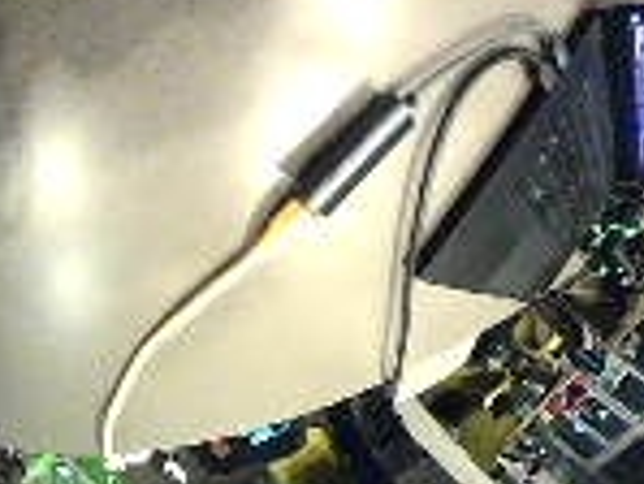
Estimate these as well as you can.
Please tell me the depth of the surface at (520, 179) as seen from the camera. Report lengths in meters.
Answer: 0.207 m
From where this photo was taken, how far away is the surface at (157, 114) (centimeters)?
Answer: 10.9 cm
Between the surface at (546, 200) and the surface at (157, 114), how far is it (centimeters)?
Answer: 30.3 cm
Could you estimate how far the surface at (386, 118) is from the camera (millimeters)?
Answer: 128 mm
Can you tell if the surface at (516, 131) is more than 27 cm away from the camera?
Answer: No
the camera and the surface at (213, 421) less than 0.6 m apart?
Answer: Yes
